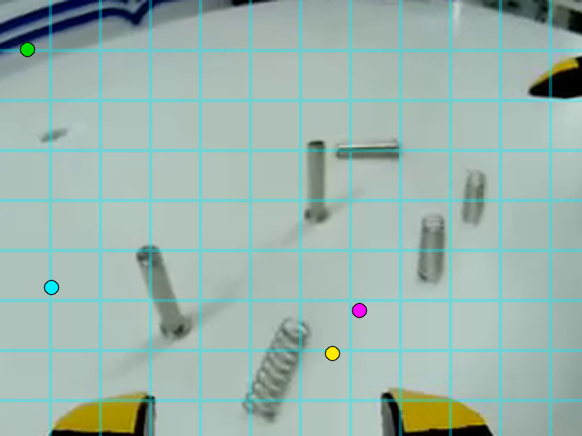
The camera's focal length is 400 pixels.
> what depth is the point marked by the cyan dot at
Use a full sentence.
From the look of it, the point marked by the cyan dot is 22.9 cm from the camera.
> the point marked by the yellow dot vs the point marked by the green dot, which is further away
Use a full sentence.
Comparing how far the point marked by the yellow dot and the point marked by the green dot are from the camera, the farther is the point marked by the green dot.
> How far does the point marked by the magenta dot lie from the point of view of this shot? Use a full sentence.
The point marked by the magenta dot has a depth from the camera of 21.5 cm.
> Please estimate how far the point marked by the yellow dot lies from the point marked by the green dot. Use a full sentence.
The distance from the point marked by the yellow dot to the point marked by the green dot is 220.7 cm.
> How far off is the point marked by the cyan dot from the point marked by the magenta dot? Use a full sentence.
The distance from the point marked by the magenta dot to the point marked by the cyan dot is 20.0 cm.
